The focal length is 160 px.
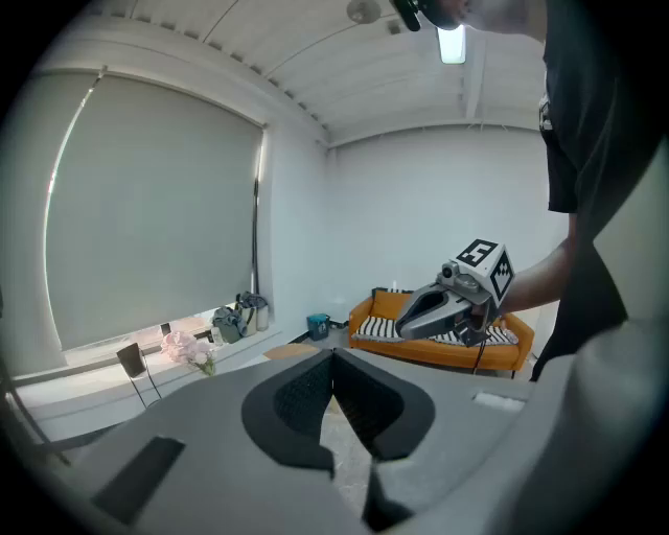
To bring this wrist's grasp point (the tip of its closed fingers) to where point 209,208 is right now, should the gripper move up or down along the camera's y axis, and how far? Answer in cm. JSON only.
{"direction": "up", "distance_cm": 58.3}

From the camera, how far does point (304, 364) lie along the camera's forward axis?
0.286 ft

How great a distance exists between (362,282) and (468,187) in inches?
70.37

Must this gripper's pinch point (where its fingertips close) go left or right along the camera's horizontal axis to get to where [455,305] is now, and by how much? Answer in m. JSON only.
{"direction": "right", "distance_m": 0.158}

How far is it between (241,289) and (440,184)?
251.4 cm

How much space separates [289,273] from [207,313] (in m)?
0.91

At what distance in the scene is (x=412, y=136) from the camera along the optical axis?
5.224ft

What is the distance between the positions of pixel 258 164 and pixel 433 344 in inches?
98.29

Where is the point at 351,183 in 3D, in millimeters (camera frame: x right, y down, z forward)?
(274, -1221, 2080)

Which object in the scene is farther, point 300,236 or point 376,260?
point 376,260

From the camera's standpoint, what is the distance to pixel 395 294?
1787 millimetres

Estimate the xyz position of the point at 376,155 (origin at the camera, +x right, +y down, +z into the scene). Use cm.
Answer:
(61.1, -157.1, 186.0)

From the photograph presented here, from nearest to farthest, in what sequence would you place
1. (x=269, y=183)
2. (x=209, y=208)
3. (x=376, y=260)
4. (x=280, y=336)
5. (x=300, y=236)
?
(x=209, y=208) → (x=269, y=183) → (x=280, y=336) → (x=300, y=236) → (x=376, y=260)

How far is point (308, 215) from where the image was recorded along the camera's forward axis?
1.90m

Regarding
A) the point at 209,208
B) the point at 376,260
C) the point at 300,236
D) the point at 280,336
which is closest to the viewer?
the point at 209,208

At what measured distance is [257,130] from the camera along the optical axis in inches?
54.08

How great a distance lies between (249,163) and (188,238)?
1.00 meters

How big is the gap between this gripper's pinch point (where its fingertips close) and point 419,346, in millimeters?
1432

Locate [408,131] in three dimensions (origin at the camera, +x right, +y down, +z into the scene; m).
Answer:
(1.019, -1.860, 1.604)

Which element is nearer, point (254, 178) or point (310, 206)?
point (254, 178)

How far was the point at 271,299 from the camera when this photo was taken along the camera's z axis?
59.26 inches

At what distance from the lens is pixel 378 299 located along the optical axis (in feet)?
5.99

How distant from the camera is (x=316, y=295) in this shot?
82.61 inches

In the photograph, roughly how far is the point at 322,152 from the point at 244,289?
87.01 inches

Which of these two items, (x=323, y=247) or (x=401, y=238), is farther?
(x=323, y=247)

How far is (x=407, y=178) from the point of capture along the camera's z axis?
5.615ft

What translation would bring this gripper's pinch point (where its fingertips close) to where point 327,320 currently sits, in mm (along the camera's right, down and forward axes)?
(-70, 610, 1855)
